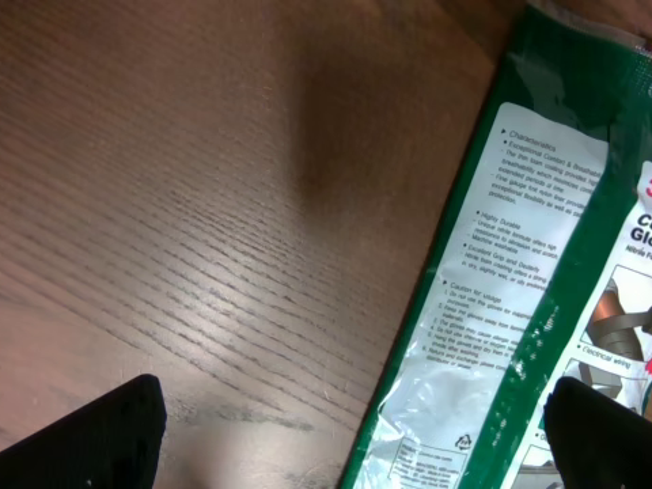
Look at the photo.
**How far apart are the fingertips and the green pack seen at (622, 154)?
A: 16.6 cm B: 25.9 cm**
A

